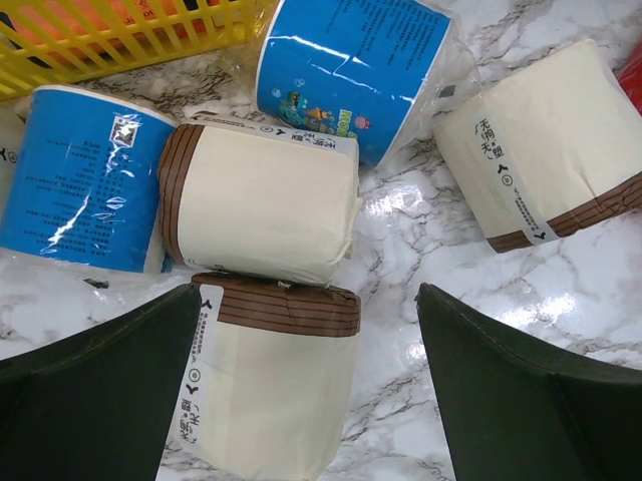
Turning the picture 90 degrees clockwise into portrait, which half would hold the roll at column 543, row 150, the top or bottom?
=> bottom
Is nudging the roll to the left in the camera frame the way to close the gap between it and the gripper?
=> yes
